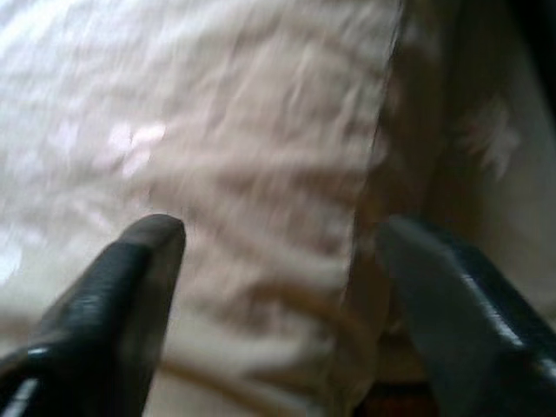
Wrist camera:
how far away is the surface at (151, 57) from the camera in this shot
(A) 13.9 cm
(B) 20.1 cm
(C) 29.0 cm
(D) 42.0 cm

(B)

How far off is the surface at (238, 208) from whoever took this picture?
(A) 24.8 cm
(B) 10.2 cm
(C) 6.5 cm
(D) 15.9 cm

(D)

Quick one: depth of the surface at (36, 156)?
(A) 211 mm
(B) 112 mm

(A)

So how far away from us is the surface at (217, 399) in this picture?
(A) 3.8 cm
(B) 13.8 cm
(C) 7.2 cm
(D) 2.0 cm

(B)

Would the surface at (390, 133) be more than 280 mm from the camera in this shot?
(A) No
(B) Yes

(A)

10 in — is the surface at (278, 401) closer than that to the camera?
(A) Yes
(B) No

(A)

